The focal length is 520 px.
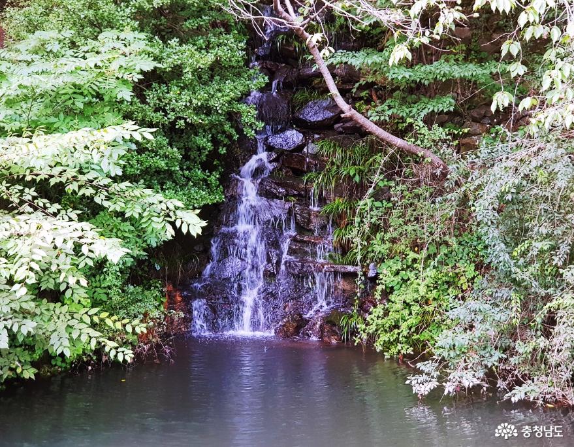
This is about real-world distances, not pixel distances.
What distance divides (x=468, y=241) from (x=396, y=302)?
134 centimetres

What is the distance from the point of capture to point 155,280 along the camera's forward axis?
838cm

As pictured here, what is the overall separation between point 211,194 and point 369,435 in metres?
4.77

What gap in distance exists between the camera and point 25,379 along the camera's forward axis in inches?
253

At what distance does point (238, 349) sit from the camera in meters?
7.95

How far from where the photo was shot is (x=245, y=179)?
10352mm

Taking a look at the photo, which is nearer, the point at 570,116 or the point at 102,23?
the point at 570,116

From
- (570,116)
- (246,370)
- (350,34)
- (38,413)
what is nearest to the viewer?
(570,116)

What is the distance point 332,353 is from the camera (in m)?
7.67

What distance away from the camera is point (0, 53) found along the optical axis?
6.56 metres

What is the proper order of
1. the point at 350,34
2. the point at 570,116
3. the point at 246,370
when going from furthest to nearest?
the point at 350,34
the point at 246,370
the point at 570,116

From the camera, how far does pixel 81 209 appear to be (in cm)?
702

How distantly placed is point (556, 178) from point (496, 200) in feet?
2.06

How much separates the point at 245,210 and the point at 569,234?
19.5 ft

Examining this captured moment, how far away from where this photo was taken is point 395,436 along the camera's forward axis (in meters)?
5.06

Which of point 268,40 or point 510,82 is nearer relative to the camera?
point 510,82

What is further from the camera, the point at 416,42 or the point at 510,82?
the point at 510,82

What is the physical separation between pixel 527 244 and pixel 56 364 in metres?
5.89

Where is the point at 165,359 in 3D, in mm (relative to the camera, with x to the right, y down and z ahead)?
(-1722, 1931, 7426)

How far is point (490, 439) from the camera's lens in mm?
4910

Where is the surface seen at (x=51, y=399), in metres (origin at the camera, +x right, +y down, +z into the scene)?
(-2.75, 2.05, 6.10)

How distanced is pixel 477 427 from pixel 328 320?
349 cm

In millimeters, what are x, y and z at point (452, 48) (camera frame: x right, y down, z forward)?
(2765, -2924, 8766)
